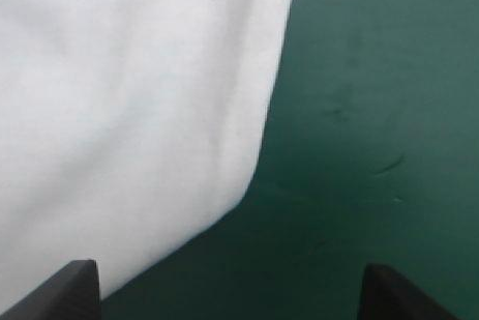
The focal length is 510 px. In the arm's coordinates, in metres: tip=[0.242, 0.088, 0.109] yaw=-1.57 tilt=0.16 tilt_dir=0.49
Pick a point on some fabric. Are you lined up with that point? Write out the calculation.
Fabric: at (84, 82)
Spot straight below the gripper: (237, 248)
Offset right in the image ≈ -0.044 m
Offset up in the image ≈ 0.048 m
Image right, in the arm's axes = (cos(yaw), sin(yaw)) = (cos(-1.57), sin(-1.57)) = (0.001, -1.000)
Image up, in the arm's axes = (-sin(yaw), cos(yaw)) = (1.000, 0.001)
Move = offset right · image right + offset up · image up = -0.044 · (0.001, -1.000) + 0.048 · (1.000, 0.001) = (0.048, 0.044) m
New position = tip + move = (0.242, 0.088) + (0.048, 0.044) = (0.290, 0.132) m
Length of the move = √(0.048² + 0.044²) = 0.065 m
Lined up (within 0.02 m)? 0.065 ≥ 0.02, so no
